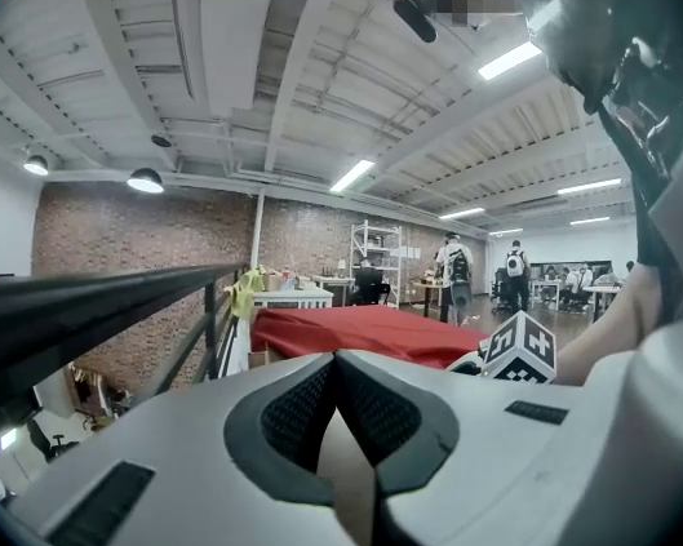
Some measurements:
<question>Depth check: which is nearer the camera, the point at [297, 132] or the point at [258, 186]?</question>
<answer>The point at [297, 132]</answer>
<question>What is the depth value of the point at [461, 186]?</question>
<answer>3.28 m</answer>
<question>Depth reading at the point at [382, 234]?</question>
<answer>4.22 m</answer>
<question>Okay, how far behind the point at [279, 125] does the point at [505, 181] sit?</question>
<answer>1.37 m</answer>
<question>please estimate depth for the point at [431, 336]</question>
<answer>0.73 m</answer>
